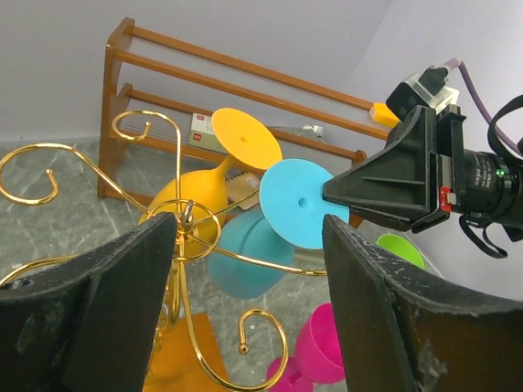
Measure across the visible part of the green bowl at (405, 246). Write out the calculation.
Physical span ≈ 7.4 cm
Edges: (380, 236), (422, 259)
Span in pixels = √((422 - 380)² + (259 - 236)²) = 48 px
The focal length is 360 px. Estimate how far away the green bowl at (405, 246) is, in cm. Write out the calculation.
Depth = focal length × physical span / span in pixels = 360 × 7.4 / 48 = 55.5 cm
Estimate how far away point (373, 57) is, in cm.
95.8
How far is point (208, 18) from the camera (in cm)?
71.0
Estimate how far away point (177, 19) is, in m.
0.68
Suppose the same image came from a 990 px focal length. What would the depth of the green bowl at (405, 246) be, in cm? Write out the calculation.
Depth = focal length × physical span / span in pixels = 990 × 7.4 / 48 = 152.6 cm
